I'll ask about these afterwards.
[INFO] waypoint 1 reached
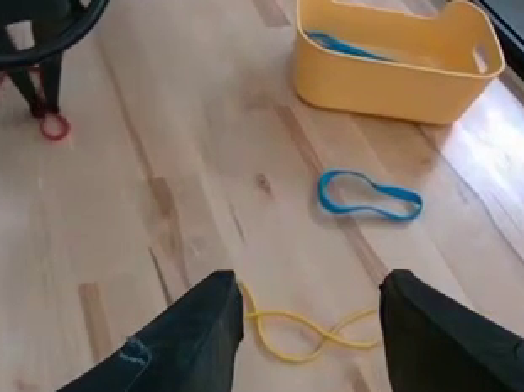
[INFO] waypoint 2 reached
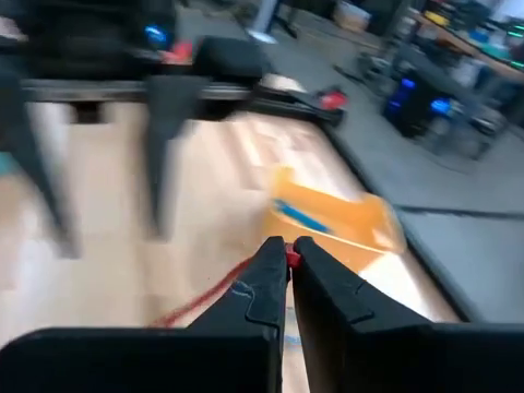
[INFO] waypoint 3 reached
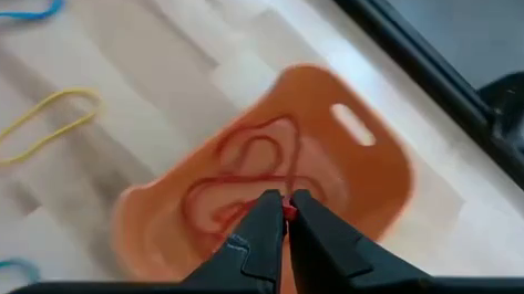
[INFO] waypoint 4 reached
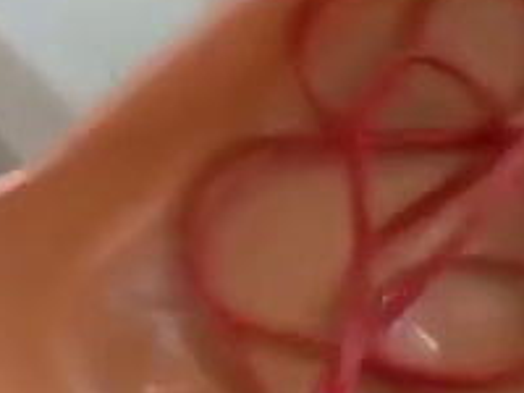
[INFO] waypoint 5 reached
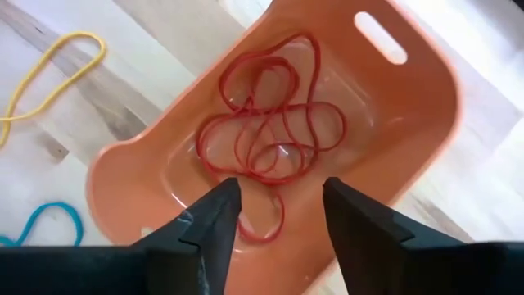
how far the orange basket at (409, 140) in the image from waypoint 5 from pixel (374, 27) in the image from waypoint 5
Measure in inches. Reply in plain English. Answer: The vector from the orange basket at (409, 140) in the image from waypoint 5 to pixel (374, 27) in the image from waypoint 5 has a length of 2.4 in.
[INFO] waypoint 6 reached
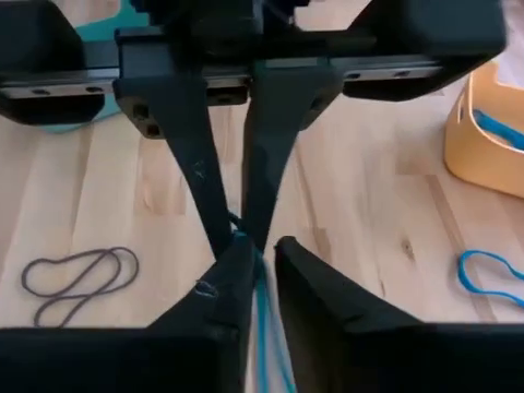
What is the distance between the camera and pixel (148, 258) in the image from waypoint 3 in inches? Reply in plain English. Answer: Pixel (148, 258) in the image from waypoint 3 sits 8.1 in from the camera.
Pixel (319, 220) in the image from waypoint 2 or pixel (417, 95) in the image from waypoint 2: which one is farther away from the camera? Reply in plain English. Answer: Of pixel (319, 220) in the image from waypoint 2 and pixel (417, 95) in the image from waypoint 2, the one with the larger depth is pixel (417, 95) in the image from waypoint 2.
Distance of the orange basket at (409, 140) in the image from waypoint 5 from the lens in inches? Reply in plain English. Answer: The camera is separated from the orange basket at (409, 140) in the image from waypoint 5 by 5.2 in.
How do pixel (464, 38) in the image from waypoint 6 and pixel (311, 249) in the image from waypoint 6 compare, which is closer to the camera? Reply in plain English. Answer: Comparing how far pixel (464, 38) in the image from waypoint 6 and pixel (311, 249) in the image from waypoint 6 are from the camera, the nearer is pixel (464, 38) in the image from waypoint 6.
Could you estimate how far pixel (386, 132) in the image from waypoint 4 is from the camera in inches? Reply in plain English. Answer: The distance between the lens and pixel (386, 132) in the image from waypoint 4 is 6.1 in.
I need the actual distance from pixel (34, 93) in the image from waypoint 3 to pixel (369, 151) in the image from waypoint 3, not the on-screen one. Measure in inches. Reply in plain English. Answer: Taking depth into account, pixel (34, 93) in the image from waypoint 3 and pixel (369, 151) in the image from waypoint 3 are 8.4 in apart.
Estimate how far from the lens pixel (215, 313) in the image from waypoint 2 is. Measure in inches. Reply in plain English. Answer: Pixel (215, 313) in the image from waypoint 2 has a depth from the camera of 2.4 in.
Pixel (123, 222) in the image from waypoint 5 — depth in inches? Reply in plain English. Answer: From the look of it, pixel (123, 222) in the image from waypoint 5 is 4.6 in from the camera.
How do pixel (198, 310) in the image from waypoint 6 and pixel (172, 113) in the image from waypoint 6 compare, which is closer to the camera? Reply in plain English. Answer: Comparing how far pixel (198, 310) in the image from waypoint 6 and pixel (172, 113) in the image from waypoint 6 are from the camera, the nearer is pixel (198, 310) in the image from waypoint 6.
